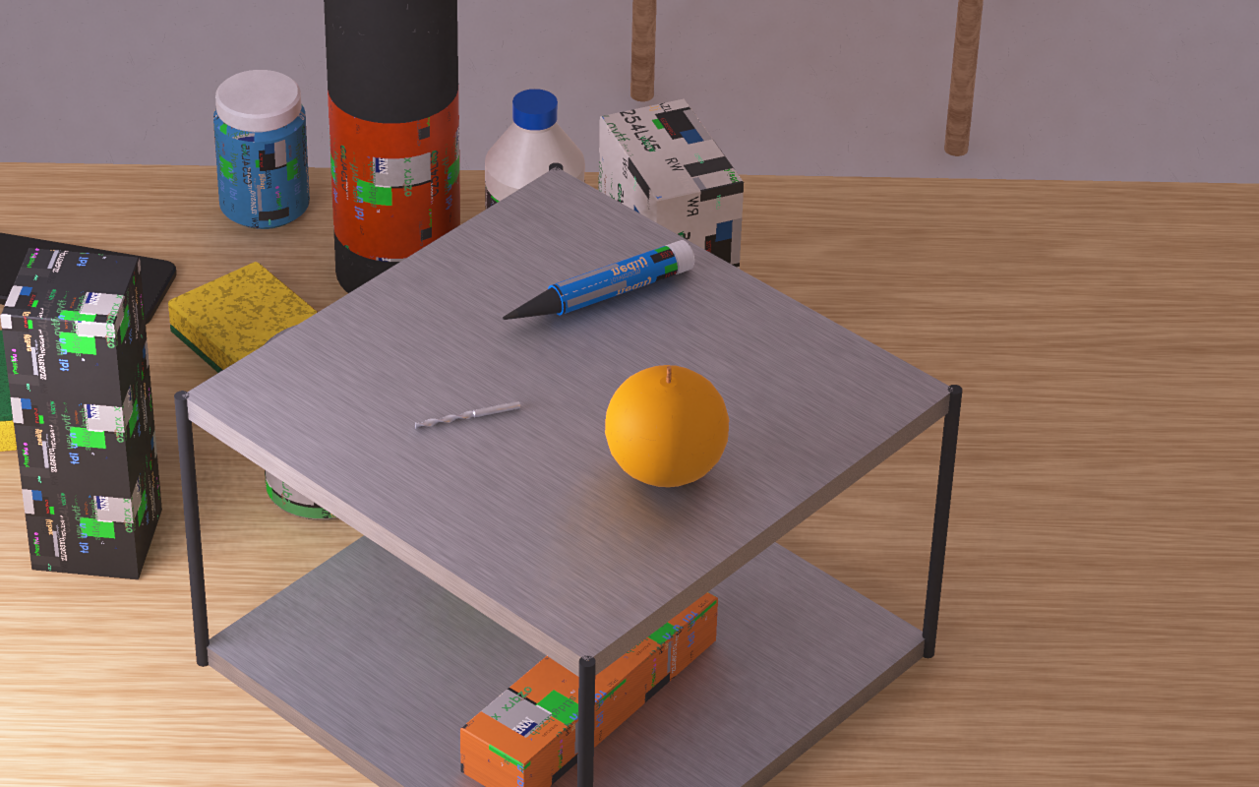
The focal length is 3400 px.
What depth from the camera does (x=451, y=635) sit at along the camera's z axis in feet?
6.827

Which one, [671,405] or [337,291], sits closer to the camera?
[671,405]

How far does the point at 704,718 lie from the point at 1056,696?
22.0 centimetres

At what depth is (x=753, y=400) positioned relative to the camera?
6.410 feet

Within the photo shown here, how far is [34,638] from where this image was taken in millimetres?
2093

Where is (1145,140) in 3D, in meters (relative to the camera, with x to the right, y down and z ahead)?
(0.606, -0.297, 3.996)

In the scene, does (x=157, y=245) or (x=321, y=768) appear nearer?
(x=321, y=768)

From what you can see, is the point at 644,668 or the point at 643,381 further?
the point at 644,668

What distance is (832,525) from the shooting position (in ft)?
7.183

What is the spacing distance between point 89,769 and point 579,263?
41.9cm

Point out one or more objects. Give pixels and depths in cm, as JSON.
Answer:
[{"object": "jar", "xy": [261, 150], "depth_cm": 237.2}, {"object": "box", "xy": [547, 704], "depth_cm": 198.4}]

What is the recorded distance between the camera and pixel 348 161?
229.0 cm

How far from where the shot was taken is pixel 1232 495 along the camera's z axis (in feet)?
7.284

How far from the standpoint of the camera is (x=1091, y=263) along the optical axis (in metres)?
2.411

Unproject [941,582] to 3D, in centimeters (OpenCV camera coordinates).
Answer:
(18.9, 11.5, 205.9)

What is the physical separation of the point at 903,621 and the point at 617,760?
215mm

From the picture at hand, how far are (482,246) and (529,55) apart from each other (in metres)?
2.070

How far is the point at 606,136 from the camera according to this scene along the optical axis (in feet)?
7.376
